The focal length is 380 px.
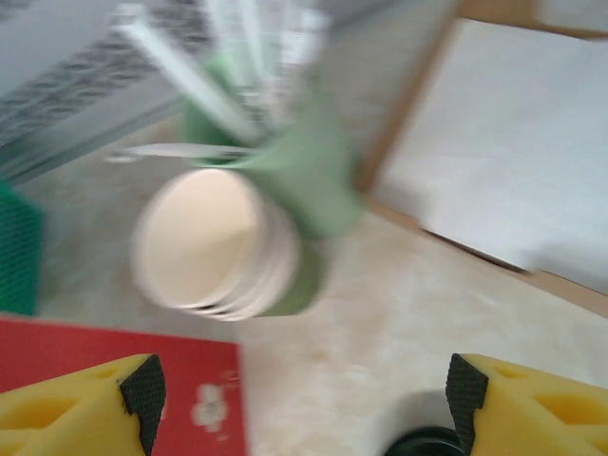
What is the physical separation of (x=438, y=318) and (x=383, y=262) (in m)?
0.066

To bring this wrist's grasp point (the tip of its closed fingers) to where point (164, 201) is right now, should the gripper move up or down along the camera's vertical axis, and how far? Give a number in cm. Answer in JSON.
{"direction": "up", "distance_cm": 5.5}

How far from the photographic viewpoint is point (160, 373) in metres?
0.094

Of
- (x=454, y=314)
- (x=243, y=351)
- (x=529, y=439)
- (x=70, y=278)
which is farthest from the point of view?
(x=70, y=278)

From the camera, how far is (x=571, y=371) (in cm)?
26.0

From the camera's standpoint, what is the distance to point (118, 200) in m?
0.500

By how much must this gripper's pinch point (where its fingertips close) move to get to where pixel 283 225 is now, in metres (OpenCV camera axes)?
(-0.014, -0.039, 0.149)

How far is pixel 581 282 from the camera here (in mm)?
256

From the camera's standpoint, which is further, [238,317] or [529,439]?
[238,317]

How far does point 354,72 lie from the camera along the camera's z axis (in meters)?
0.412

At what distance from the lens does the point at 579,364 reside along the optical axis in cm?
26.0

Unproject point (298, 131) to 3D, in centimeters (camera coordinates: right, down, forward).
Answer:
(-0.3, -6.2, 23.2)

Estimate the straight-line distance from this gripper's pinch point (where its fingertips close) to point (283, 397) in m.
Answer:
0.266

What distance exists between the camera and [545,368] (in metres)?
0.267

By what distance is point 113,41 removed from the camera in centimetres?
44.6

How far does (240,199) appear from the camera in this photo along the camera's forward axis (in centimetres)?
22.3

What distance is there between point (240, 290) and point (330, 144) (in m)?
0.121

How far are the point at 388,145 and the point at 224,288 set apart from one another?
0.208m

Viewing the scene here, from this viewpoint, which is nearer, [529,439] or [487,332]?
[529,439]

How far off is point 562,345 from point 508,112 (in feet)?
0.613

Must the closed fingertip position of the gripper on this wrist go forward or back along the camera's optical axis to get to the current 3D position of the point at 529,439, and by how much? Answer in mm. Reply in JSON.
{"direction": "back", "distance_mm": 32}

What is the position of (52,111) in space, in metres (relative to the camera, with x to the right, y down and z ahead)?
(-0.361, -0.173, 0.531)

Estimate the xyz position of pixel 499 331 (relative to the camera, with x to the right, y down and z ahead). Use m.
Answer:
(0.150, 0.076, 0.285)

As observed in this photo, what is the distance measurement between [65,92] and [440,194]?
0.506 meters

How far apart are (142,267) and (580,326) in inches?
12.04

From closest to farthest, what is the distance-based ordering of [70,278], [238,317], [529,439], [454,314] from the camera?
[529,439] < [238,317] < [454,314] < [70,278]
